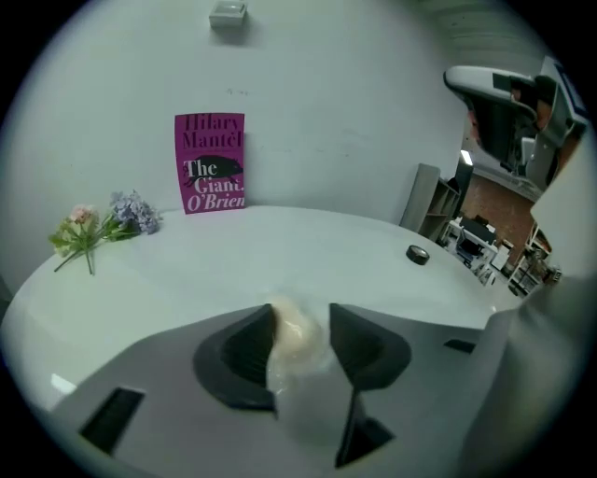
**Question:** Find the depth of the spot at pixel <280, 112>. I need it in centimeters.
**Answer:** 29.2 cm

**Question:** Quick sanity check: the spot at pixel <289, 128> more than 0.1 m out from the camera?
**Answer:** yep

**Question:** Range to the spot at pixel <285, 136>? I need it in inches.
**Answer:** 13.1 in

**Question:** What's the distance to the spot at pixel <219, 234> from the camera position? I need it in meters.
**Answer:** 0.253 m

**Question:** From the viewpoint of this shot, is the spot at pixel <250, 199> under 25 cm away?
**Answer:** nope

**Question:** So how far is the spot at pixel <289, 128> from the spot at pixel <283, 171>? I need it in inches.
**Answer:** 4.8 in

